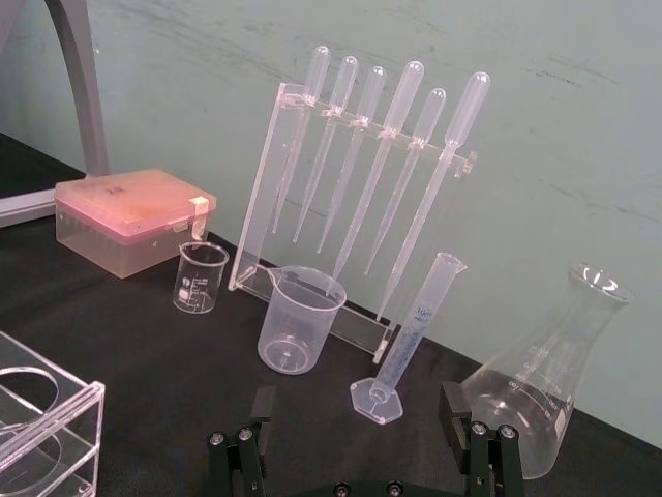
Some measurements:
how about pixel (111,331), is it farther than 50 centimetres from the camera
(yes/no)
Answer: No.
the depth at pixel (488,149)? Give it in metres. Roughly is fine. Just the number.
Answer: 0.57
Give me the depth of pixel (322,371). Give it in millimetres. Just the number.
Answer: 327
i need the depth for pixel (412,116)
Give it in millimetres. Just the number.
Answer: 586
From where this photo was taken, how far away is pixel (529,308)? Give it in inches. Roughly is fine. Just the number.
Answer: 24
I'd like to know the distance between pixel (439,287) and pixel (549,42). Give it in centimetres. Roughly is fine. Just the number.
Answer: 42
